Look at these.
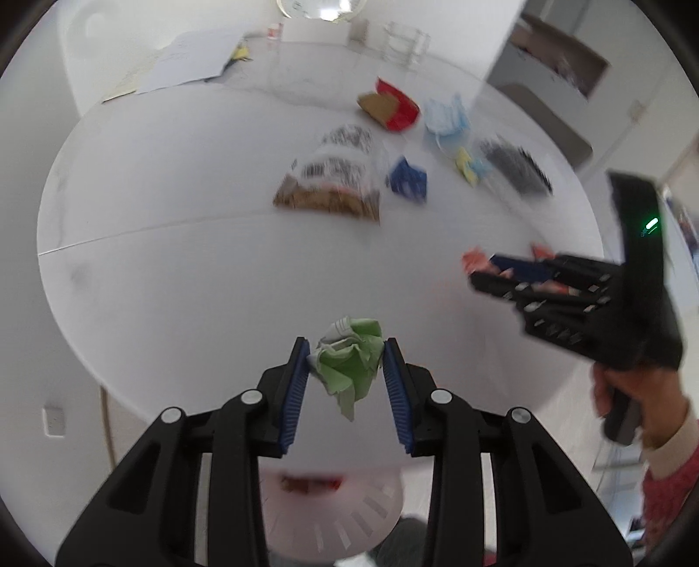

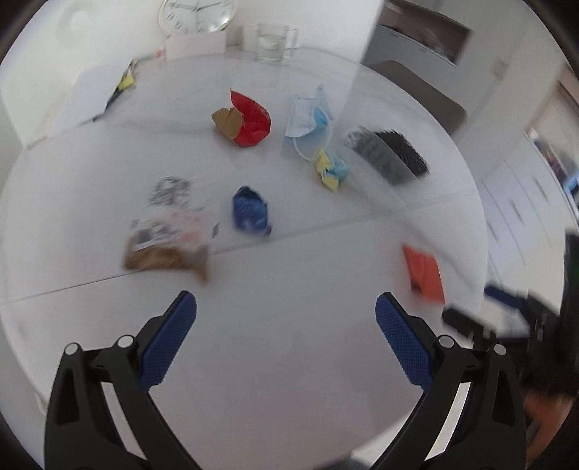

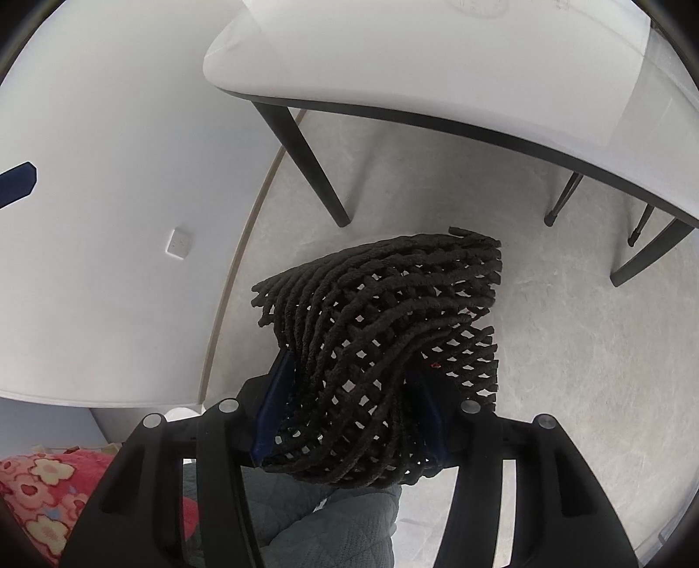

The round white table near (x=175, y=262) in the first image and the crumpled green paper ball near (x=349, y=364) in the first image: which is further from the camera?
the round white table
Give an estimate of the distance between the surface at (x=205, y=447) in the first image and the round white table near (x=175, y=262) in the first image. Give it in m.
0.185 m
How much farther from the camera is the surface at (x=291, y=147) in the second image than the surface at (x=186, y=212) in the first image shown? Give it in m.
0.086 m
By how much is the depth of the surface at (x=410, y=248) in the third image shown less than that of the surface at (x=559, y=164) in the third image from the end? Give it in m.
0.379 m
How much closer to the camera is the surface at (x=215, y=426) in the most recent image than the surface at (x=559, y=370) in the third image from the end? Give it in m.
0.161 m
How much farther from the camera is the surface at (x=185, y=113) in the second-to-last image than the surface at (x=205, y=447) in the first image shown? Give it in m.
0.257 m
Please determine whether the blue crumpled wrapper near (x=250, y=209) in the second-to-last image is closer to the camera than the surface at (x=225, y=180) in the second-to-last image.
yes
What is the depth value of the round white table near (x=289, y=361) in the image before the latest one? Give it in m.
0.176 m
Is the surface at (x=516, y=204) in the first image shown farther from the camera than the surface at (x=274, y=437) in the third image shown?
yes
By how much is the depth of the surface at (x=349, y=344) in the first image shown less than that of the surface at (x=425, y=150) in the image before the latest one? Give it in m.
0.287 m
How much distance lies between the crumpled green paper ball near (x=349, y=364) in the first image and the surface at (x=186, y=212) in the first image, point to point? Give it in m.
0.220 m
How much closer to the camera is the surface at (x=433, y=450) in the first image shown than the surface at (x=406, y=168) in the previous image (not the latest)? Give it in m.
0.231 m
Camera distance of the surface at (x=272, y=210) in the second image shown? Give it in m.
0.249 m
